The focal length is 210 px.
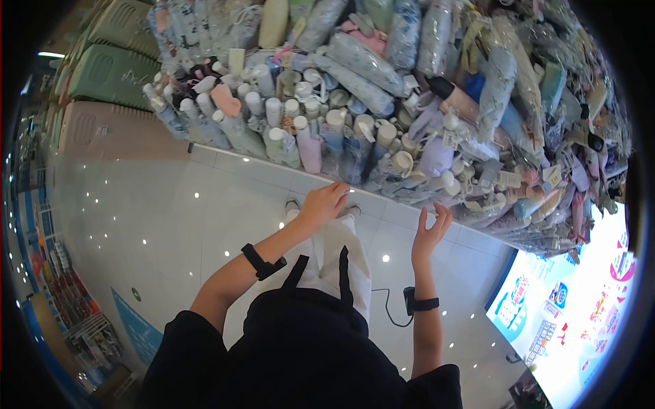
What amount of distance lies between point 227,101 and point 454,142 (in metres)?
0.486

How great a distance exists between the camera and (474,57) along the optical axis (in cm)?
26.0

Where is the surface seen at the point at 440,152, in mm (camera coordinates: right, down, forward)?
(225, -101, 346)

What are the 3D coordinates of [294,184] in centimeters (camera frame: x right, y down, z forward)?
(-17.8, -13.4, 135.8)

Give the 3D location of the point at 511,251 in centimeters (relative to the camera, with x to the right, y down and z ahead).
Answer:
(161.0, 39.3, 120.9)

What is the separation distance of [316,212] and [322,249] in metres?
0.721

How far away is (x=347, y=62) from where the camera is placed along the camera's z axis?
305 mm

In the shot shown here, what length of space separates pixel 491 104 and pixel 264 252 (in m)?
0.501

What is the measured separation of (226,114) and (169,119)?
0.331 m

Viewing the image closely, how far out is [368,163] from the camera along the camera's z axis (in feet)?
1.787

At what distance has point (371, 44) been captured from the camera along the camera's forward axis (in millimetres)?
304

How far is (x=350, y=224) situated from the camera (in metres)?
1.268

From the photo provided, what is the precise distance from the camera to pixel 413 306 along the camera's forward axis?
0.405 m

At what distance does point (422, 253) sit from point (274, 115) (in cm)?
44.2

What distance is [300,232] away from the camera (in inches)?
15.19

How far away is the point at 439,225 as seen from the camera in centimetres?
38.9

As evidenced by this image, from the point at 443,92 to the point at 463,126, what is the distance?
0.076 meters

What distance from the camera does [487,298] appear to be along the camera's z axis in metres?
1.398
